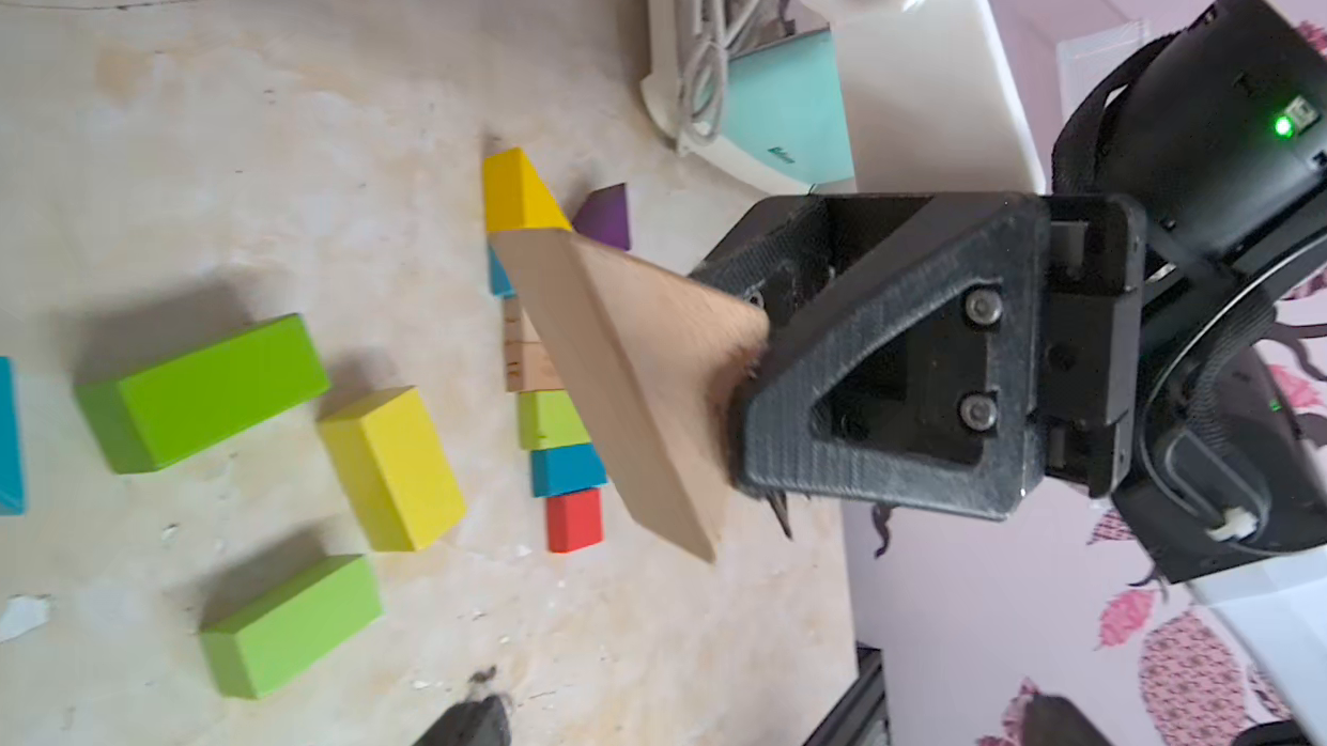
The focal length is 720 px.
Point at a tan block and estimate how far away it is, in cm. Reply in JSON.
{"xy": [617, 376], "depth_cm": 10.6}
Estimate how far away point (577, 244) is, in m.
0.099
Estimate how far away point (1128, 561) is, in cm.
73.6
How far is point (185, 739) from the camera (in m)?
0.245
